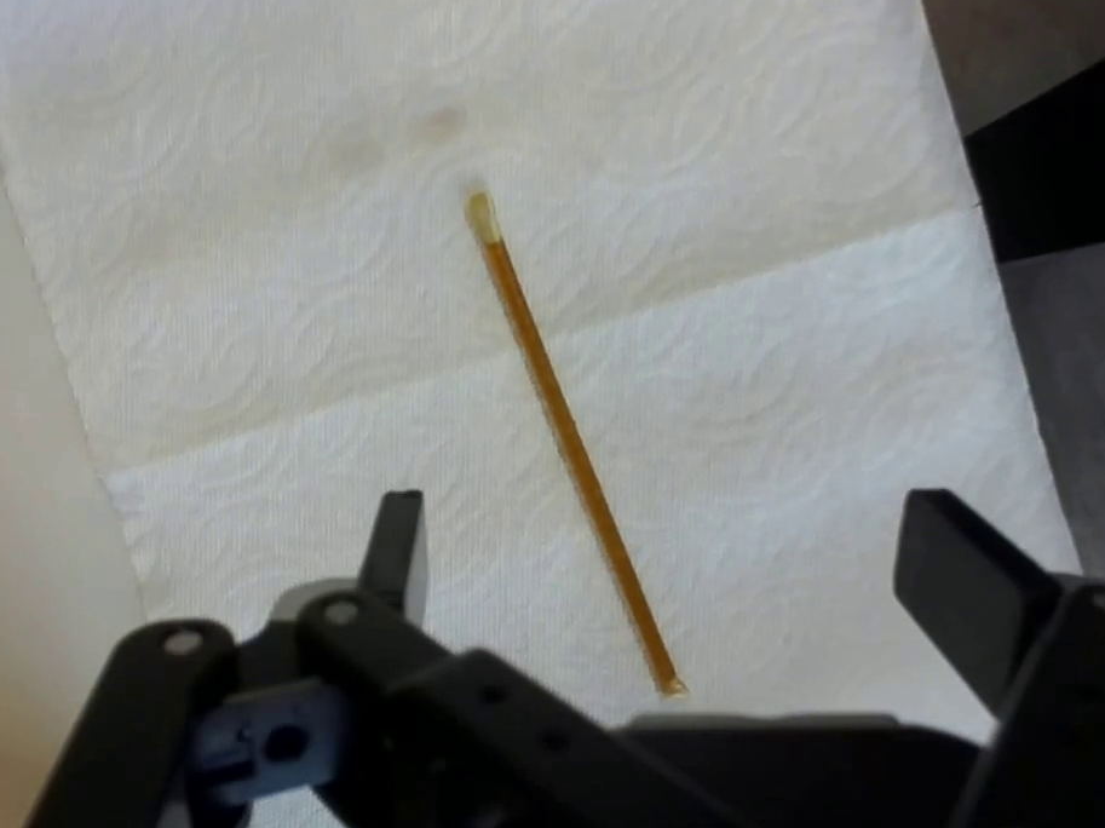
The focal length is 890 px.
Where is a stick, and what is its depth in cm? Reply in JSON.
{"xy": [577, 444], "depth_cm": 26.7}
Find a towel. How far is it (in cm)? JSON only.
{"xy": [264, 332], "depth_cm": 27.9}
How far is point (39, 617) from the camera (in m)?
0.296
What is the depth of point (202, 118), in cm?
27.6
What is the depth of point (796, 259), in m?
0.257
